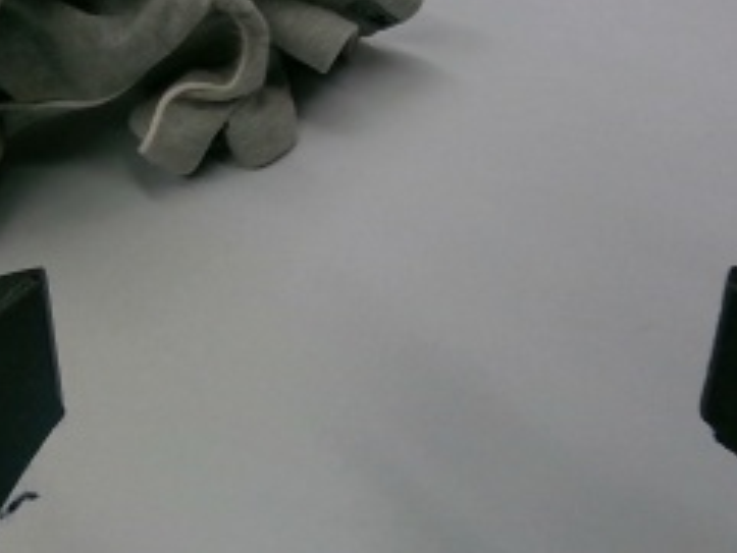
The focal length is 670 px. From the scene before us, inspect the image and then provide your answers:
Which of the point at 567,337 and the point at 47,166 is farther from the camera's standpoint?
the point at 47,166

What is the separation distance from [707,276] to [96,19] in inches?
9.04

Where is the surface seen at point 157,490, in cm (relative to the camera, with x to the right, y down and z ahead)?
(-6.2, 6.3, 19.4)

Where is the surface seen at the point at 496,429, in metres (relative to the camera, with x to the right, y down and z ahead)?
(0.037, 0.044, 0.198)

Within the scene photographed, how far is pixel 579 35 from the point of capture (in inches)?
12.22

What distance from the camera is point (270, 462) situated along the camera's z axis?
0.20 m

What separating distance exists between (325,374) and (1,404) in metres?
0.14

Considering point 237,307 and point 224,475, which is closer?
point 224,475

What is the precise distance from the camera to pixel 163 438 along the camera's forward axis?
20.4 centimetres

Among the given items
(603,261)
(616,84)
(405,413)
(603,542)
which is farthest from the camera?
(616,84)

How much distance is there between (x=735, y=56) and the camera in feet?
0.95

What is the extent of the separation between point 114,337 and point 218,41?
12.2 centimetres

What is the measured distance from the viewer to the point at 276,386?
0.695 ft

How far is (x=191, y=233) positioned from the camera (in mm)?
257

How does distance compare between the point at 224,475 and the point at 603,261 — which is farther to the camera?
the point at 603,261

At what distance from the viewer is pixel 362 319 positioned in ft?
0.74

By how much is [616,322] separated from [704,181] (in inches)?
2.87

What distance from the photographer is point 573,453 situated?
191mm

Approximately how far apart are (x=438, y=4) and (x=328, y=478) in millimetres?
251

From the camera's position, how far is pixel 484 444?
7.68 inches

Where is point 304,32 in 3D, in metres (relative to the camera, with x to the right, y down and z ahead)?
(-0.027, -0.102, 0.271)

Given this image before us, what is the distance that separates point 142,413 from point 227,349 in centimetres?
3.4

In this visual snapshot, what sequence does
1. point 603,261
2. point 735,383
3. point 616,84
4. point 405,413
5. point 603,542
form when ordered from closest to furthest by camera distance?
point 735,383 < point 603,542 < point 405,413 < point 603,261 < point 616,84
